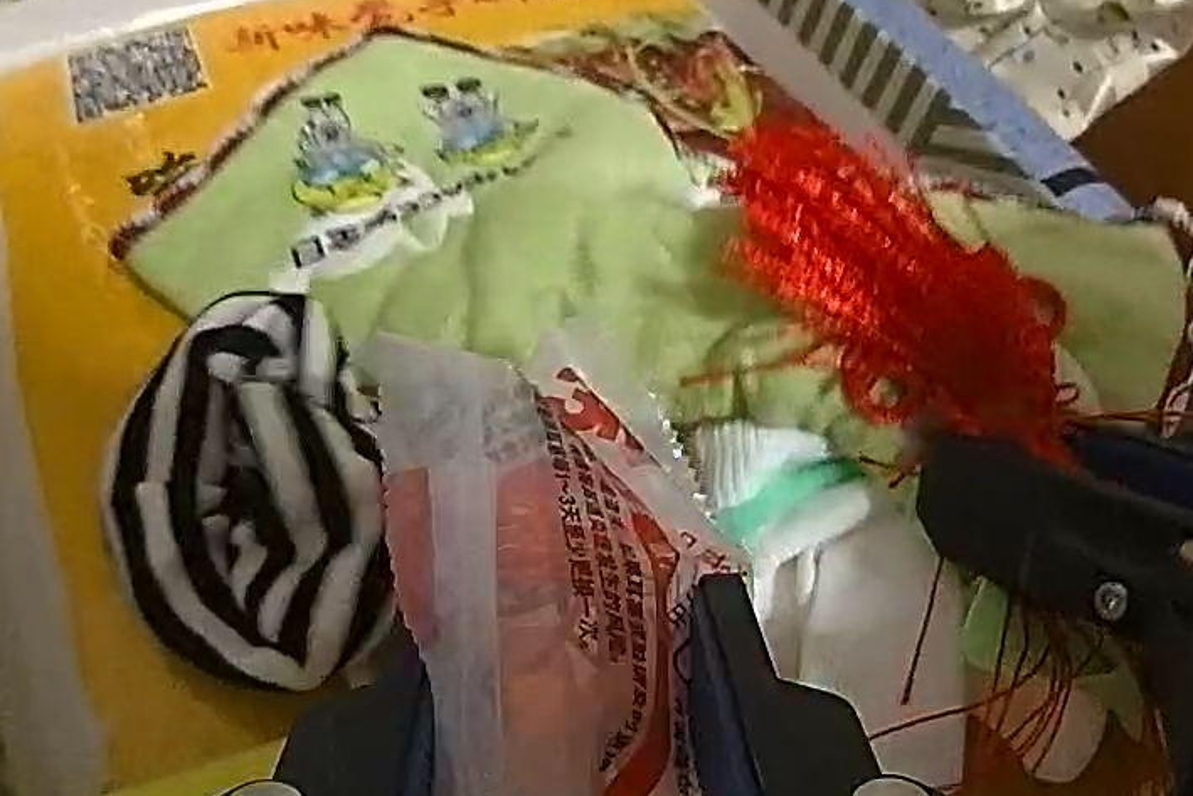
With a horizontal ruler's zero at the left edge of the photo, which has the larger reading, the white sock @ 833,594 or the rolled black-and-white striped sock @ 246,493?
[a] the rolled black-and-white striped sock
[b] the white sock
b

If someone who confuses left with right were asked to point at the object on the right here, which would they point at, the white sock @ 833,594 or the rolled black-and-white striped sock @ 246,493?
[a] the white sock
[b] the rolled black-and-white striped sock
b

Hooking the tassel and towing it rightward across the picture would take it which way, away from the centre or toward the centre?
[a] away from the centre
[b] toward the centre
a

